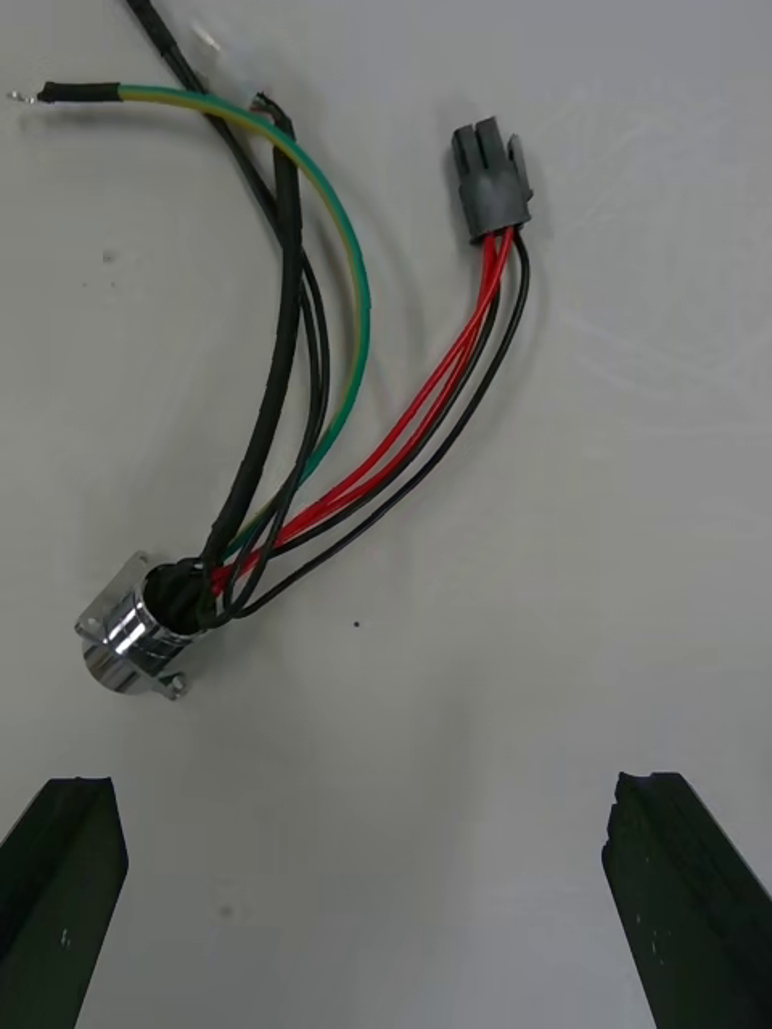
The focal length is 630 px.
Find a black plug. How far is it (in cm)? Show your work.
Pixel: (494, 187)
Opposite edges: (478, 122), (504, 229)
Span in the image = √((504 − 478)² + (229 − 122)²) = 110 px
Actual span ≈ 2.7 cm
Distance from the camera = focal length × actual span ÷ span in the image = 630 × 2.7 ÷ 110 = 15.5 cm
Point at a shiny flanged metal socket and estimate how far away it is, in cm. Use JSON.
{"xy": [119, 637], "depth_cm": 16.7}
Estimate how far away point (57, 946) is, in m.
0.084
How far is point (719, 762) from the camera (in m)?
0.184
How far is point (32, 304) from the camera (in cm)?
17.3
